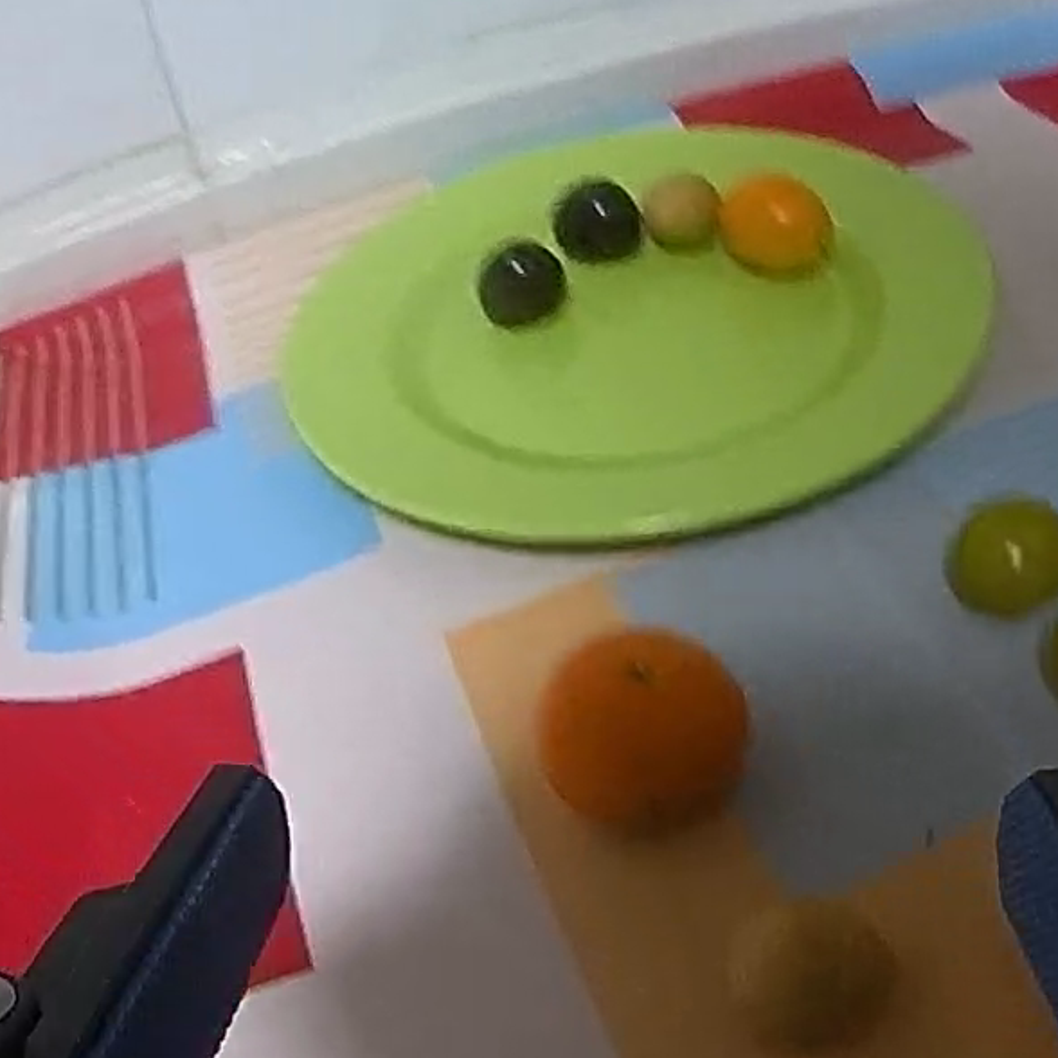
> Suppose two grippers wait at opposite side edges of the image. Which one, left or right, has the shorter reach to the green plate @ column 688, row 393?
right
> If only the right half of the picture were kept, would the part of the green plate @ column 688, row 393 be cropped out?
no
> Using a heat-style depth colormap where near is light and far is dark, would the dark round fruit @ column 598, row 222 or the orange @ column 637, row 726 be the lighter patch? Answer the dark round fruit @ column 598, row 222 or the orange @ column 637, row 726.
the orange
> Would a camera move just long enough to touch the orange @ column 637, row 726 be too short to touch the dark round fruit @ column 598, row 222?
yes
